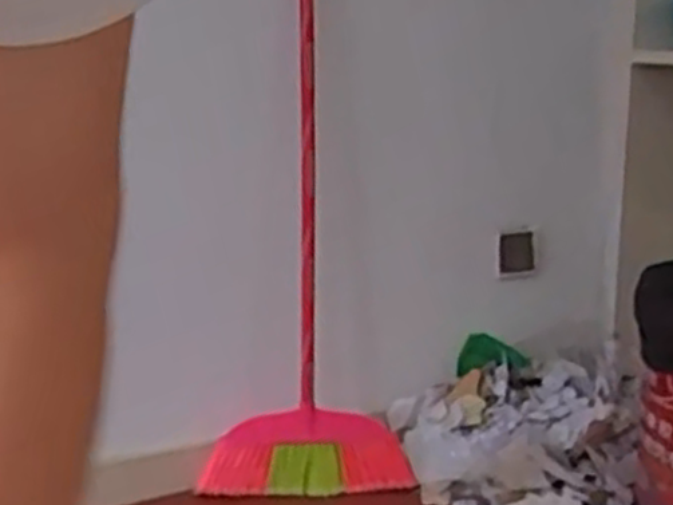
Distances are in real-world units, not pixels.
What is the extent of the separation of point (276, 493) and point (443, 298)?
0.466 metres

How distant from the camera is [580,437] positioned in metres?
1.636

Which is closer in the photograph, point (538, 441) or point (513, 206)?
point (538, 441)

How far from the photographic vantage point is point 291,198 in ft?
5.224

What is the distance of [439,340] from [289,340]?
0.345 metres

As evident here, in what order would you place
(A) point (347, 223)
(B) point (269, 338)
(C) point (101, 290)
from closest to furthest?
1. (C) point (101, 290)
2. (B) point (269, 338)
3. (A) point (347, 223)

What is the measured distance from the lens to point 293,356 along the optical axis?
5.315ft

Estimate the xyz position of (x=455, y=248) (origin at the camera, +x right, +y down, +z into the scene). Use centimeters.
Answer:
(21.8, -0.8, 185.2)

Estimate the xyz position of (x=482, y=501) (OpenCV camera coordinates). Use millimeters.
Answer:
(228, 390, 1596)

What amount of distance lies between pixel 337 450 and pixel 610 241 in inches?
25.34

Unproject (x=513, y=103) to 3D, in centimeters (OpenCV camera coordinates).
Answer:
(31.8, -26.8, 181.5)

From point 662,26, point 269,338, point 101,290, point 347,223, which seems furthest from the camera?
point 662,26

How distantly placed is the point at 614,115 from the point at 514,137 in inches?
7.06

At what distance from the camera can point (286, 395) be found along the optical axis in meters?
1.619

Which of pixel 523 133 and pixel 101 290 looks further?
pixel 523 133

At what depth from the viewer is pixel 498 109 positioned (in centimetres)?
182.3

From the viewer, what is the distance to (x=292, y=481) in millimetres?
1627

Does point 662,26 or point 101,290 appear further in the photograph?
point 662,26

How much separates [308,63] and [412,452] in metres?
0.676

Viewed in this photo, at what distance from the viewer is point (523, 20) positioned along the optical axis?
178.4 centimetres

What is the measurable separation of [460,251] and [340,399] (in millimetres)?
350

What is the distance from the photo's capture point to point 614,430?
1675mm

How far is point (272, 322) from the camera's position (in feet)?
5.294
